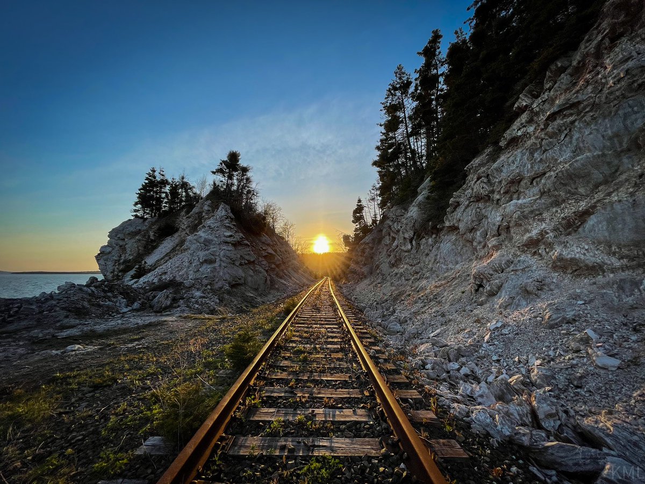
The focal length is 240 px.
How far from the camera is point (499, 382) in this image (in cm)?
396

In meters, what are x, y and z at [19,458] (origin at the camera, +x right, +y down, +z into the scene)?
(-3.35, 2.40, 2.64)

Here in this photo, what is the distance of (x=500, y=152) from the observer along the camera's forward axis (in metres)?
10.9

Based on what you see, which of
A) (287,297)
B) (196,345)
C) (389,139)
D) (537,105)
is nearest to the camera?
(196,345)

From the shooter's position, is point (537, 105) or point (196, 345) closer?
point (196, 345)

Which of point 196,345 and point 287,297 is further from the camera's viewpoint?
point 287,297

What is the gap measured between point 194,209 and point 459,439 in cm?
2929

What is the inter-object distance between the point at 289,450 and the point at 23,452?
307 cm

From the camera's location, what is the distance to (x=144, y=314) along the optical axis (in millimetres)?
11172

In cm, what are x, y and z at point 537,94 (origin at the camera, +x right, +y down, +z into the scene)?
(871, -597, 966)

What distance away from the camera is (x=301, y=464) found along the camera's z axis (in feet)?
8.25

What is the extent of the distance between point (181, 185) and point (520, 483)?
45.1 meters

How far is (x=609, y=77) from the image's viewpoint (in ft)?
22.2

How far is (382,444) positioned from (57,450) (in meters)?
3.81

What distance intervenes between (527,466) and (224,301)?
47.7ft

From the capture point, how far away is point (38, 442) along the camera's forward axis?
293 cm

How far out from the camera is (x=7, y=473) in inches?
96.6

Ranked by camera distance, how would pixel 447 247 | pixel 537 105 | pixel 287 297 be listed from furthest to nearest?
pixel 287 297 > pixel 447 247 > pixel 537 105

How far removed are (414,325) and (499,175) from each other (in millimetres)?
7160

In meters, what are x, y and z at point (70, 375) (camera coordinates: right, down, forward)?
(-5.00, 2.64, 4.74)

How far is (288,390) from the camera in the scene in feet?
13.3

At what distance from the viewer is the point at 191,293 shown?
1391 cm

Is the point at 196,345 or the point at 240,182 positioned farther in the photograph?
the point at 240,182
